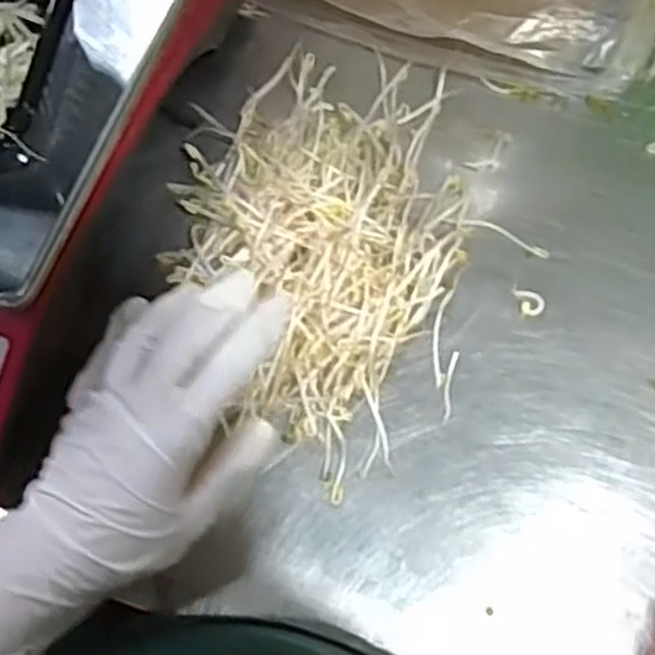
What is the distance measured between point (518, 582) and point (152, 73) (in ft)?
1.013

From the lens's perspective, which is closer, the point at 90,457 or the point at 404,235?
the point at 90,457

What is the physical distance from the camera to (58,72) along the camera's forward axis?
1.269ft

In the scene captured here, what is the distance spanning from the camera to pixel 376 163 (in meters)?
0.487

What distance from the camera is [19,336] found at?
39.5cm

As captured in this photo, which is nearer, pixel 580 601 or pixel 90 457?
pixel 90 457

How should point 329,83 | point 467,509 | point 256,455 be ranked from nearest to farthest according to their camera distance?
1. point 256,455
2. point 467,509
3. point 329,83

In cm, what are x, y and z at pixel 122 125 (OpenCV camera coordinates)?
(-9.5, -9.4, 39.9)

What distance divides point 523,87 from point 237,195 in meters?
0.186

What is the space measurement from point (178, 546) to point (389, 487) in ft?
0.401

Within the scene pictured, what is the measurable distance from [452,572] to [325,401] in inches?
4.22

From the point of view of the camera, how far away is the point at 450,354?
470 millimetres

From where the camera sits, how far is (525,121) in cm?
50.4

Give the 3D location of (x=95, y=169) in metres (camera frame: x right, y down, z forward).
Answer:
(-0.105, -0.072, 0.393)

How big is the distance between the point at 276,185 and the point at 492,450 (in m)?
0.180

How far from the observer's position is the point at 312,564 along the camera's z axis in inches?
17.56

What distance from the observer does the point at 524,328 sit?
1.559 feet

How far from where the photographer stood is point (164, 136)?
494 millimetres

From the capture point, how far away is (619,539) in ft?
1.459

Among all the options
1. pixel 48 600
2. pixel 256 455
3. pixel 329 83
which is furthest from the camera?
pixel 329 83

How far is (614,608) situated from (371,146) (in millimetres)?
275

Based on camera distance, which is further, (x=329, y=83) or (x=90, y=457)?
(x=329, y=83)

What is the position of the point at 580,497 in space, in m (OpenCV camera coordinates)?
(0.131, 0.087, 0.451)
